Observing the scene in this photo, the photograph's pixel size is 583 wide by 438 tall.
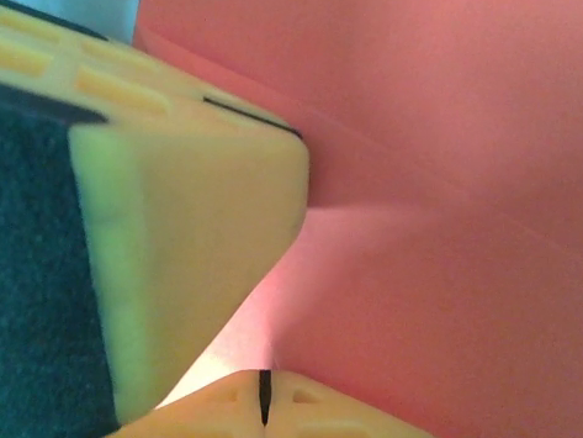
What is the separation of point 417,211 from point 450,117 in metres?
0.014

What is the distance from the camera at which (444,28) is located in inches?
2.42

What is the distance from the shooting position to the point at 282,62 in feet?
0.240

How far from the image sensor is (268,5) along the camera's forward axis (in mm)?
71

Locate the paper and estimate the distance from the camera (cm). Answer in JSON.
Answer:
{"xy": [461, 159], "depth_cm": 6.6}

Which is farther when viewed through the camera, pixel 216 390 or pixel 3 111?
pixel 216 390

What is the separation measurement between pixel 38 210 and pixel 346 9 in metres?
0.048

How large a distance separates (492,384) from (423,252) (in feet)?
0.074

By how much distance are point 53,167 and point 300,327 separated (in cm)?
6.0

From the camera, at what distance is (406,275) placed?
7.6cm

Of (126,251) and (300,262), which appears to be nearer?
(126,251)

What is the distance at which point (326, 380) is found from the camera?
0.090 metres

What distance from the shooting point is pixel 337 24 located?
2.66 inches

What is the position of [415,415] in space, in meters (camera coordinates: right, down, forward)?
(0.021, 0.033, 0.083)

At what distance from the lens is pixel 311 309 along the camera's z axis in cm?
8.6

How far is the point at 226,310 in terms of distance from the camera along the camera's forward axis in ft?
0.208

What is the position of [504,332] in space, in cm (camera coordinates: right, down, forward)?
(3.1, 1.6, 7.1)

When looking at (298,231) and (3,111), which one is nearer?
(3,111)
